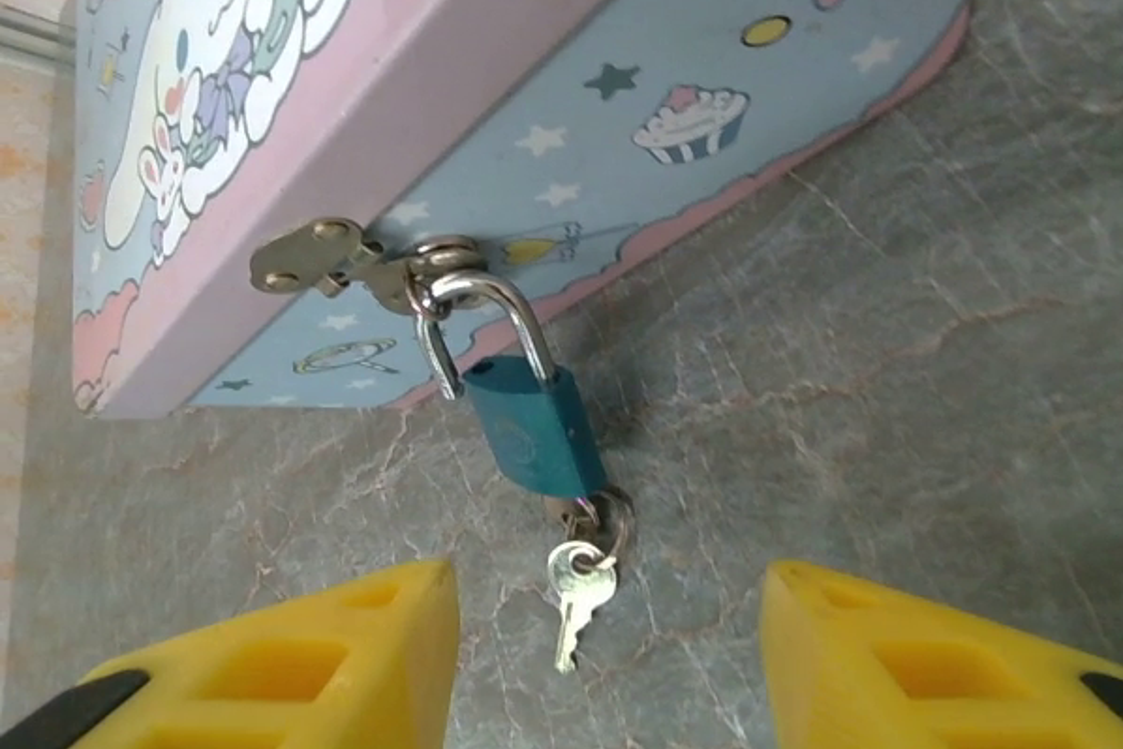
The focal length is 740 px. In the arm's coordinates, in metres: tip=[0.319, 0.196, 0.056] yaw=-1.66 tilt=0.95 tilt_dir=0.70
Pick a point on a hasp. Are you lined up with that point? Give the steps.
Hasp: at (323, 263)
Spot straight below the gripper: (782, 557)
Error right in the image ≈ -0.036 m
Error up in the image ≈ 0.046 m
Image right, in the arm's axes = (cos(yaw), sin(yaw)) = (cos(-1.66), sin(-1.66)) = (-0.089, -0.996)
Image up, in the arm's axes = (-sin(yaw), cos(yaw)) = (0.996, -0.089)
Move = error right × image right + error up × image up = -0.036 × (-0.089, -0.996) + 0.046 × (0.996, -0.089) = (0.049, 0.032) m
New position = tip + move = (0.319, 0.196) + (0.049, 0.032) = (0.368, 0.228) m
Distance to move = √(0.049² + 0.032²) = 0.059 m
Lined up (within 0.02 m)? 0.059 ≥ 0.02, so no
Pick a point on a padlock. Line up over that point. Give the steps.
Padlock: at (536, 423)
Spot straight below the gripper: (782, 557)
Error right in the image ≈ -0.035 m
Error up in the image ≈ 0.022 m
Image right, in the arm's axes = (cos(yaw), sin(yaw)) = (cos(-1.66), sin(-1.66)) = (-0.089, -0.996)
Image up, in the arm's axes = (-sin(yaw), cos(yaw)) = (0.996, -0.089)
Move = error right × image right + error up × image up = -0.035 × (-0.089, -0.996) + 0.022 × (0.996, -0.089) = (0.025, 0.033) m
New position = tip + move = (0.319, 0.196) + (0.025, 0.033) = (0.344, 0.229) m
Distance to move = √(0.025² + 0.033²) = 0.041 m
Lined up before the move (within 0.02 m)? 0.041 ≥ 0.02, so no
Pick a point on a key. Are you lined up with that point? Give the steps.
Key: at (575, 599)
Spot straight below the gripper: (782, 557)
Error right in the image ≈ -0.047 m
Error up in the image ≈ -0.013 m
Image right, in the arm's axes = (cos(yaw), sin(yaw)) = (cos(-1.66), sin(-1.66)) = (-0.089, -0.996)
Image up, in the arm's axes = (-sin(yaw), cos(yaw)) = (0.996, -0.089)
Move = error right × image right + error up × image up = -0.047 × (-0.089, -0.996) + (-0.013) × (0.996, -0.089) = (-0.009, 0.048) m
New position = tip + move = (0.319, 0.196) + (-0.009, 0.048) = (0.310, 0.244) m
Distance to move = √((-0.009)² + 0.048²) = 0.049 m
Lined up (within 0.02 m)? 0.049 ≥ 0.02, so no
